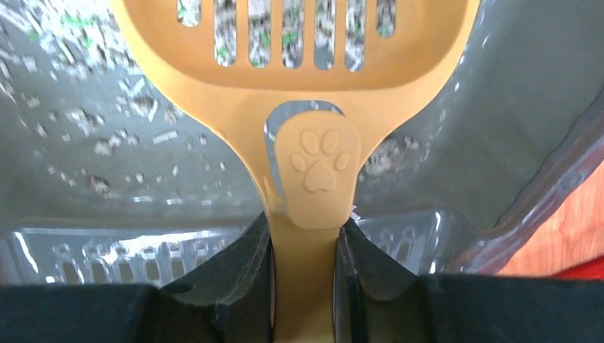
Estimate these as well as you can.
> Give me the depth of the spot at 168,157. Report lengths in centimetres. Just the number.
19.4
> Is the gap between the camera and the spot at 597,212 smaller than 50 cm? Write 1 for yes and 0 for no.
1
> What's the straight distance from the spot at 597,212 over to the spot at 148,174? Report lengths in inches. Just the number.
13.7
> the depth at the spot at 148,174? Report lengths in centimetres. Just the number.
19.9
